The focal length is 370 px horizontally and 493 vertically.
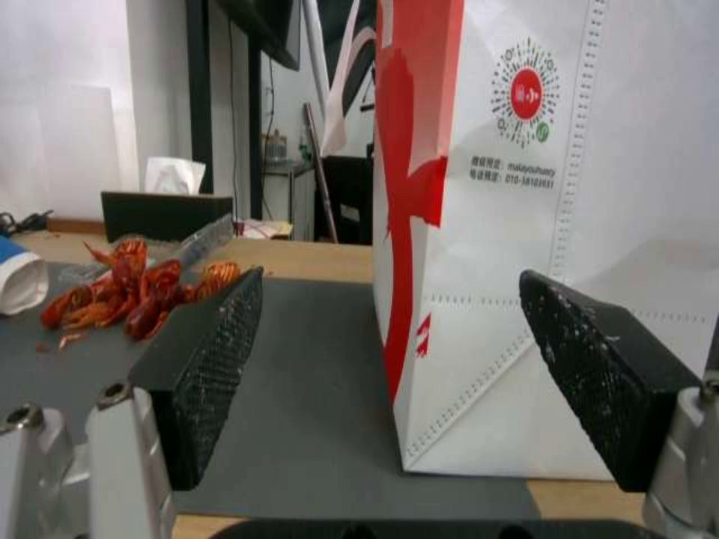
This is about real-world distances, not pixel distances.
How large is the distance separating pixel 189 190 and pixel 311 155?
203.4 cm

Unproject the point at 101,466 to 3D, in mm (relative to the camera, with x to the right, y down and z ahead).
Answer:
(-48, 27, 66)

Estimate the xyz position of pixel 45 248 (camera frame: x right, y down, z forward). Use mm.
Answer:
(-595, -31, 678)

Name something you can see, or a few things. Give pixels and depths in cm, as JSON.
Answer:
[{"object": "bag", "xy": [524, 224], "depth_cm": 22.8}, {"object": "dark tissue box", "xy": [165, 213], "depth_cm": 73.5}]

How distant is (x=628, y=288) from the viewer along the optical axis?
0.777 ft

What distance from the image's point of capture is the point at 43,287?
0.465 m

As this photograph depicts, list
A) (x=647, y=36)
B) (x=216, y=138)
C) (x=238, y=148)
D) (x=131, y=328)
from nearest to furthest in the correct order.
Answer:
(x=647, y=36)
(x=131, y=328)
(x=216, y=138)
(x=238, y=148)

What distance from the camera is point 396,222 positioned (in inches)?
11.31

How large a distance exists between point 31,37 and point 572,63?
1.041 metres

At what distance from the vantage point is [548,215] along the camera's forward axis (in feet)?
0.750

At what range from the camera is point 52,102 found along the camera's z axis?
0.746 metres

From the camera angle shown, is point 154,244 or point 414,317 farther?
point 154,244

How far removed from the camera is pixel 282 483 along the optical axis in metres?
0.250

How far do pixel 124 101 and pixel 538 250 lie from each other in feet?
2.917

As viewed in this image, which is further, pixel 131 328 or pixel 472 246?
pixel 131 328

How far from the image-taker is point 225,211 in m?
0.773

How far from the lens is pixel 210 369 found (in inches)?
3.75

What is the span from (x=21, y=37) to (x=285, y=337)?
84.5 centimetres
